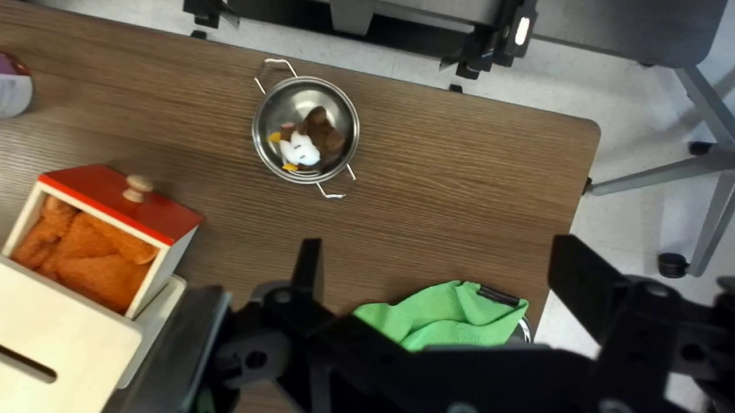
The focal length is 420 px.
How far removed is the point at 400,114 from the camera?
43.9 centimetres

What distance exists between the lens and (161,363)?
8.8cm

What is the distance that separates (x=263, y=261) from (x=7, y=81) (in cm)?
28.8

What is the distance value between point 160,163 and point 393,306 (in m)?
0.293

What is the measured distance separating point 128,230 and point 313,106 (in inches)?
7.97

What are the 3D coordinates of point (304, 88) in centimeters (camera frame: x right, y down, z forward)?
(-6.6, -12.0, 42.0)

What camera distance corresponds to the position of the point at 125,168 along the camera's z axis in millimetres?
440

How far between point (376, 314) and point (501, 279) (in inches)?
5.83

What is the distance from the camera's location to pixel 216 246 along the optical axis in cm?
46.5

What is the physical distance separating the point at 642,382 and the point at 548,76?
3.969 feet

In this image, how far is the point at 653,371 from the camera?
8.1 cm

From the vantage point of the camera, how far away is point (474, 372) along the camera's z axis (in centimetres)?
8.5

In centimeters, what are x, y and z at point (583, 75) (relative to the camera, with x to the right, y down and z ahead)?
(57.6, -36.0, 114.0)

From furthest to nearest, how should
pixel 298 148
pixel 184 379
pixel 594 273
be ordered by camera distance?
pixel 298 148
pixel 594 273
pixel 184 379

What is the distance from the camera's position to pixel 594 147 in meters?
0.459

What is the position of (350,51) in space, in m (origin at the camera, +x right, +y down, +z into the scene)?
(-0.050, -0.404, 1.086)

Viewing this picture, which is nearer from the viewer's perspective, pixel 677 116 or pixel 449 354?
pixel 449 354

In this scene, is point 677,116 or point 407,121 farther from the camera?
point 677,116

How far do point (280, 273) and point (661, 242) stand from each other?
123.4 cm

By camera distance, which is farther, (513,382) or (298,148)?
(298,148)

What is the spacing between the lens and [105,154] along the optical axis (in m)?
0.437

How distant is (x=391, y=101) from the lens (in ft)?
1.430

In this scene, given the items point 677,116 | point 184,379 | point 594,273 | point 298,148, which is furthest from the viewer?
point 677,116
